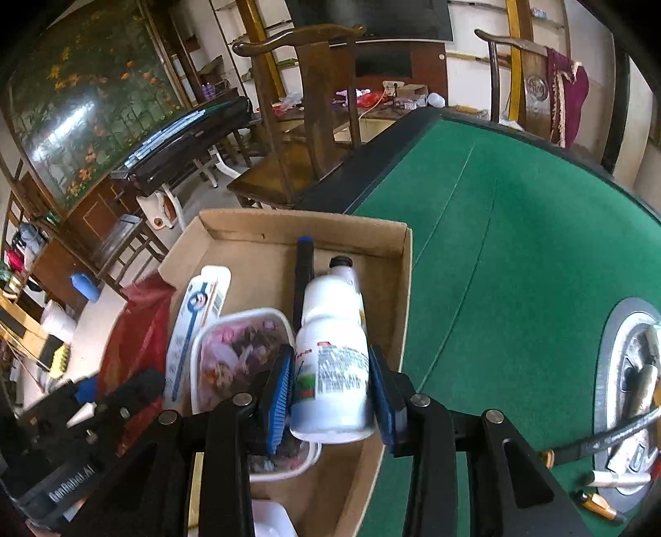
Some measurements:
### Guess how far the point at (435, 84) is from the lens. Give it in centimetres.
134.3 cm

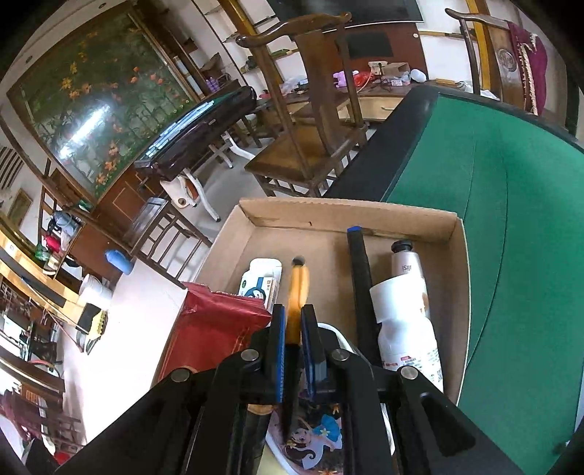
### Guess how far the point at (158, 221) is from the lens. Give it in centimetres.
122.9 cm

